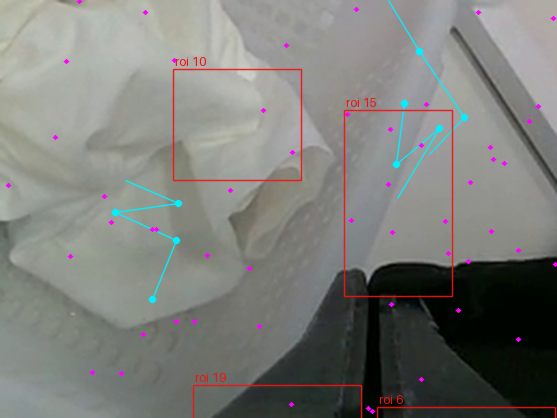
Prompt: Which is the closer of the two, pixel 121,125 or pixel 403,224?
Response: Pixel 121,125.

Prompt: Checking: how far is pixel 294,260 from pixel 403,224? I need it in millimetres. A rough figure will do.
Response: 116 millimetres.

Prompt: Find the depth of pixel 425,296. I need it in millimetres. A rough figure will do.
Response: 133 millimetres.

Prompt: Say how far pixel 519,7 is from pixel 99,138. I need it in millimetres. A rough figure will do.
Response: 302 millimetres.

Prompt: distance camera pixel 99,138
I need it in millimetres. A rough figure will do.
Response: 336 millimetres.

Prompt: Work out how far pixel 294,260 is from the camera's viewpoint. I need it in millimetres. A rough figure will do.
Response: 338 millimetres.

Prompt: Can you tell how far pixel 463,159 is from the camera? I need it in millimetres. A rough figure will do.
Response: 462 millimetres.

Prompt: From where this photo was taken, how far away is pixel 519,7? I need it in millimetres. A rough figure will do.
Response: 515 millimetres.

